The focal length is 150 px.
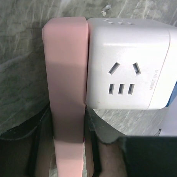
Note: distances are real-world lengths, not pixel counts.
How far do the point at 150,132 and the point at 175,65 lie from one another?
1.956ft

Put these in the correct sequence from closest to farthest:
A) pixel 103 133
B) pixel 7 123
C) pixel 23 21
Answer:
pixel 103 133 < pixel 23 21 < pixel 7 123

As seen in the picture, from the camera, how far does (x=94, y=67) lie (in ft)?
0.30

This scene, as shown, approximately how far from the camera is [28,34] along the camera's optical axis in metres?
0.11

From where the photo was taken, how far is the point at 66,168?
15.3cm

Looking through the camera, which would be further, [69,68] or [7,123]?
[7,123]

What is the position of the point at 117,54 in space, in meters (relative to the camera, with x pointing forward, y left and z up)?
(0.086, -0.016, 0.019)

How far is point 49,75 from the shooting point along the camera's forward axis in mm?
96

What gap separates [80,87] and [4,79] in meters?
0.06

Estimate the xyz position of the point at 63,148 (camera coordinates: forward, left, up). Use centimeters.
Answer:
(13.5, 2.2, -5.4)

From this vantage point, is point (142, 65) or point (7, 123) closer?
point (142, 65)

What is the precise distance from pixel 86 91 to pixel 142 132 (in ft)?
1.50

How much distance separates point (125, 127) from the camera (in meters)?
0.36

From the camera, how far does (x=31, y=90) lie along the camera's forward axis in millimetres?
129

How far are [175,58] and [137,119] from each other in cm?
33.9

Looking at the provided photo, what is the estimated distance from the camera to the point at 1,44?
0.10 meters

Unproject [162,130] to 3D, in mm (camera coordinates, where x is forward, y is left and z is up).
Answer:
(767, -361, -204)

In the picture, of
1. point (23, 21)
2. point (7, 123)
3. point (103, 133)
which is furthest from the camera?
point (7, 123)

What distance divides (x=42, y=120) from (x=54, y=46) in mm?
47

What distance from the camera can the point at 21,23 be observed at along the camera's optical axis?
101mm

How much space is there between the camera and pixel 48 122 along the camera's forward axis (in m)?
0.09

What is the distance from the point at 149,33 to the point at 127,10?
0.12 m
